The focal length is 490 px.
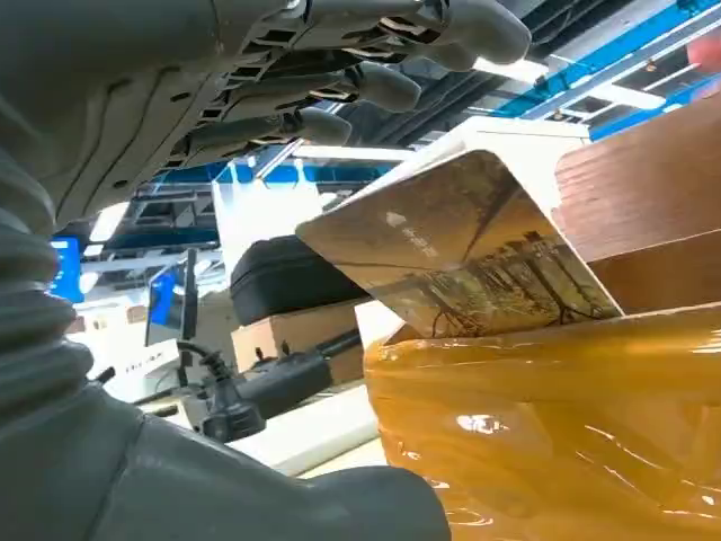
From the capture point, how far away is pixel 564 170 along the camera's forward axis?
250mm

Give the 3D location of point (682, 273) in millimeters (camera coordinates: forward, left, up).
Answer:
(114, -79, -1)

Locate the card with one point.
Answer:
(456, 266)

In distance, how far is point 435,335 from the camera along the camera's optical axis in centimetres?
13.4

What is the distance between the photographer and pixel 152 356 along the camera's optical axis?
0.302 m

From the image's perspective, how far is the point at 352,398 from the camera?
365 mm

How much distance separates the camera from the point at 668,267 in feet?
0.379

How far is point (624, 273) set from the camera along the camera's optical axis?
0.123m

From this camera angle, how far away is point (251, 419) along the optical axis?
0.300m

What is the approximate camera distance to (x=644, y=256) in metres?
0.118
